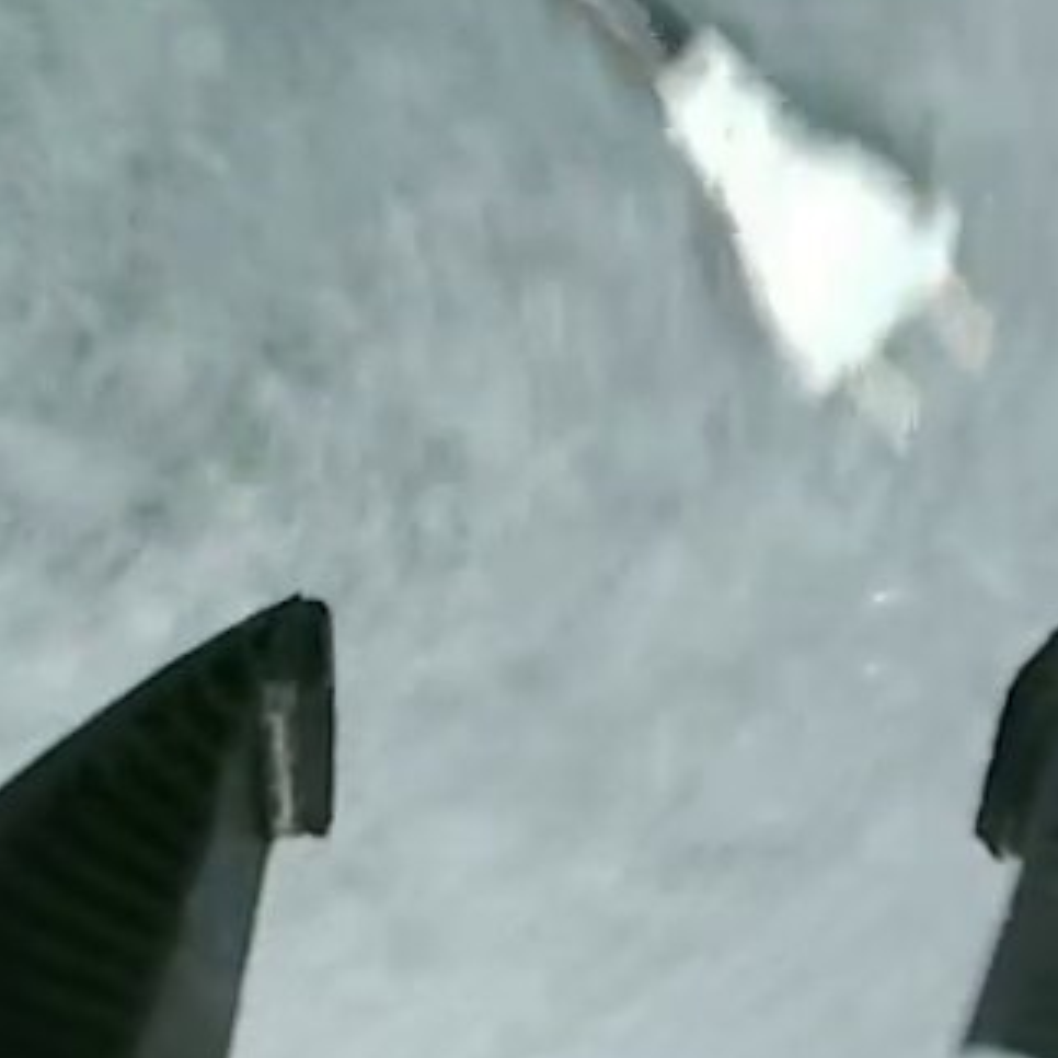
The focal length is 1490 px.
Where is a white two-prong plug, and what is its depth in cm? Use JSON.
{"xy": [839, 241], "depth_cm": 19.5}
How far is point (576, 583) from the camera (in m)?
0.207
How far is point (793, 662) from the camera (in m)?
0.216
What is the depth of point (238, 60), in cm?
17.6
